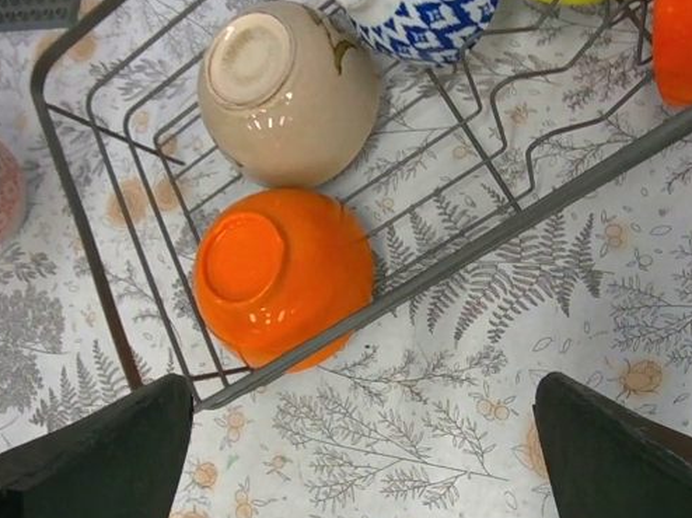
the dish rack at (457, 207) depth value (millimetres):
380
the beige bowl at (287, 74) grasp width (millimetres):
107
distance the orange bowl at (283, 258) to the beige bowl at (287, 74) (millimetres):
103
